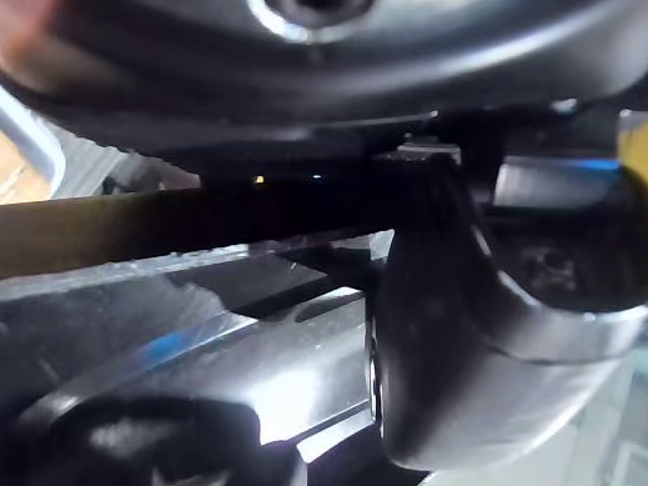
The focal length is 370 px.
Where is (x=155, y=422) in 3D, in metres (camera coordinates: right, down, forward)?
(-0.045, 0.048, 0.099)

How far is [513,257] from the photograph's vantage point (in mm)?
52

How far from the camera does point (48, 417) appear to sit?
88 mm

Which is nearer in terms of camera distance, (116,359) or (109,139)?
(109,139)

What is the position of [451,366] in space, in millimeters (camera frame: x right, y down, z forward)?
(22, 21, 65)

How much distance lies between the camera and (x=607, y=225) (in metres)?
0.053

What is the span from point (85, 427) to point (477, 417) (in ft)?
0.304

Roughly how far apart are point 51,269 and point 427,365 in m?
0.068

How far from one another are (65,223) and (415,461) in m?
0.096

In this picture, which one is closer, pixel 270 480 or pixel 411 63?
pixel 411 63

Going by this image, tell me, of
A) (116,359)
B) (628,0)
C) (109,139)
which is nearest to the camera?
(628,0)

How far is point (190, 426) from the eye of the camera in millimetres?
102

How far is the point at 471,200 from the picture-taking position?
56 millimetres

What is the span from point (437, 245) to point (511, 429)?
40 mm

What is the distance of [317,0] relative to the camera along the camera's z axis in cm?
4.1

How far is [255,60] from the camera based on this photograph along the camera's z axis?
0.047 m

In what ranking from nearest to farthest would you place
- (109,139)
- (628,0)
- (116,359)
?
(628,0) → (109,139) → (116,359)

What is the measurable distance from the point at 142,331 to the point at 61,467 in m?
0.039

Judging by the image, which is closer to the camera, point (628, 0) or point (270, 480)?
point (628, 0)

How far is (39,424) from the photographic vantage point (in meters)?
0.087

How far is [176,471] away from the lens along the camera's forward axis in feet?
0.319

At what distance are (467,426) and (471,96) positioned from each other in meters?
0.062

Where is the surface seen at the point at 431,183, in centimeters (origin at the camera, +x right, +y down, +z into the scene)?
(1.8, -1.0, 6.5)
